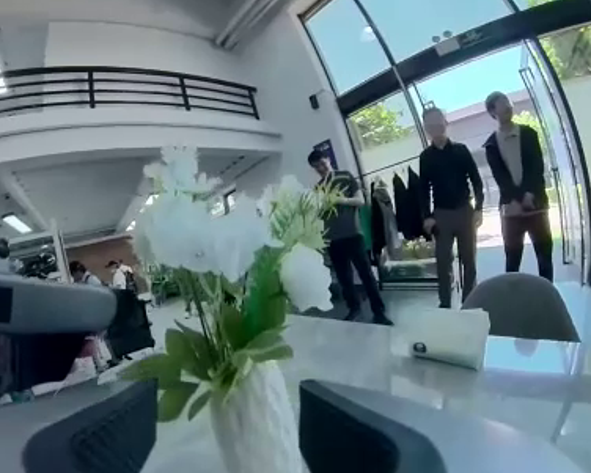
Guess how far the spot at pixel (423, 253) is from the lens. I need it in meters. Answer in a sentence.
From the lens, the spot at pixel (423, 253) is about 3.25 metres away.
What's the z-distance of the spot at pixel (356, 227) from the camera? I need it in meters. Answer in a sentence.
The spot at pixel (356, 227) appears at a camera distance of 2.30 metres.
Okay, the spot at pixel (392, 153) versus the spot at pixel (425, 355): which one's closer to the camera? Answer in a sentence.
Of the spot at pixel (392, 153) and the spot at pixel (425, 355), the shallower in depth is the spot at pixel (425, 355).
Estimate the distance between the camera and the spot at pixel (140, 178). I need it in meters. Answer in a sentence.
In camera coordinates, the spot at pixel (140, 178) has a depth of 3.36 metres.
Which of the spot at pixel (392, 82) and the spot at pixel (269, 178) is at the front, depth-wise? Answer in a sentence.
Checking the spot at pixel (392, 82) against the spot at pixel (269, 178), the one with less depth is the spot at pixel (392, 82).
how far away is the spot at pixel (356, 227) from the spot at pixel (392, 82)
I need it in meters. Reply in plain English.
Straight-line distance, the spot at pixel (392, 82) to the spot at pixel (356, 227): 2.06 metres.
